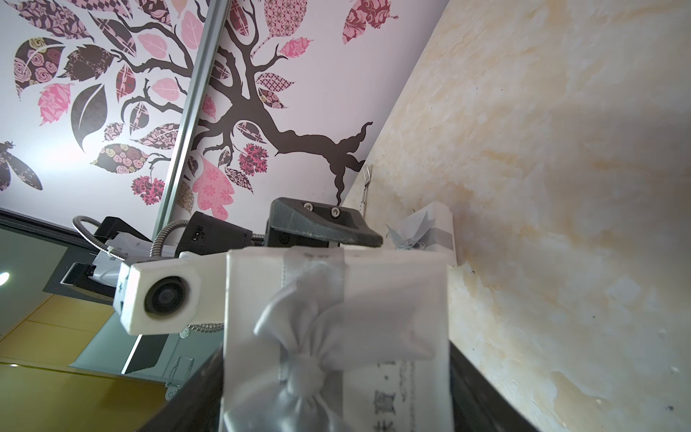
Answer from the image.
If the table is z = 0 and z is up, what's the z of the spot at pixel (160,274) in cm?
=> approx. 26.8 centimetres
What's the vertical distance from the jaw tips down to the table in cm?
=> approx. 19.0 centimetres
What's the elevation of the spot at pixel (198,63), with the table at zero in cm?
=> approx. 43.9 centimetres
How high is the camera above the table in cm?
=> approx. 24.0 centimetres
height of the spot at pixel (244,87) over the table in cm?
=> approx. 34.3 centimetres
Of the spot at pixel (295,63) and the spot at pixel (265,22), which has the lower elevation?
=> the spot at pixel (295,63)
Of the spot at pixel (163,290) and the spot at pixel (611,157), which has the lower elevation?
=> the spot at pixel (611,157)
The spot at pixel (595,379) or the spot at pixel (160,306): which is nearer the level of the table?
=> the spot at pixel (595,379)
